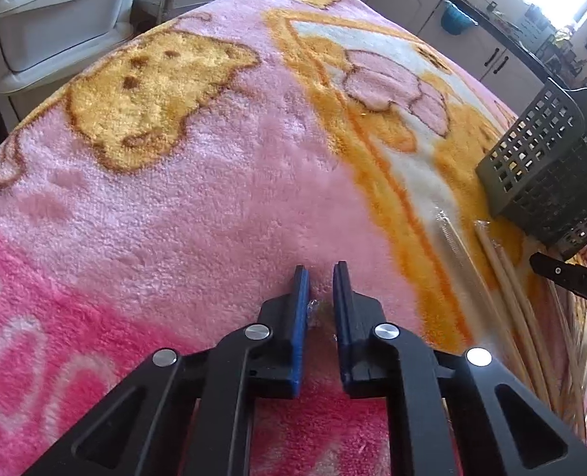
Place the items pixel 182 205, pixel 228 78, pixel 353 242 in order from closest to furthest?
1. pixel 182 205
2. pixel 353 242
3. pixel 228 78

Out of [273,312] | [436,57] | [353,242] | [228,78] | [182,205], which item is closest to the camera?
[273,312]

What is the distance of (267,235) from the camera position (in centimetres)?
13.1

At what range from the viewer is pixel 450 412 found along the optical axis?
6.4 cm

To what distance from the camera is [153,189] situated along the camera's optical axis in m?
0.121

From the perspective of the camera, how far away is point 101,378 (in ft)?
0.256

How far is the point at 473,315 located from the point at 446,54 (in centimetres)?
153.7

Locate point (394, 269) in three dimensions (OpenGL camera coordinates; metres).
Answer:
(0.052, -0.017, -0.147)

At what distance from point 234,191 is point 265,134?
1.84 inches

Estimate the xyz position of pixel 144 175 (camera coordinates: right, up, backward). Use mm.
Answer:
(-68, 27, -122)

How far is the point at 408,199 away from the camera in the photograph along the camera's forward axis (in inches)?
7.04

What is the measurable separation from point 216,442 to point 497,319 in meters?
0.178

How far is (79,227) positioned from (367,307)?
0.377 ft

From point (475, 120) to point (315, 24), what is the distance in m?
0.248

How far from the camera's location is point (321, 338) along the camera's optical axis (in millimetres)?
116

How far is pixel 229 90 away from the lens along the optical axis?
6.71 inches

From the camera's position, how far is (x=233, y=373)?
0.067 meters

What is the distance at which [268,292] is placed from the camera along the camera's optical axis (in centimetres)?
11.8

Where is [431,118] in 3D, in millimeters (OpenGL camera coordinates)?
(139, 119, -261)

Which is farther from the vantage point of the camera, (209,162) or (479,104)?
(479,104)

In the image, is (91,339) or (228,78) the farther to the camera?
(228,78)

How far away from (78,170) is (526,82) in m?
1.728

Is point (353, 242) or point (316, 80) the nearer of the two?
point (353, 242)
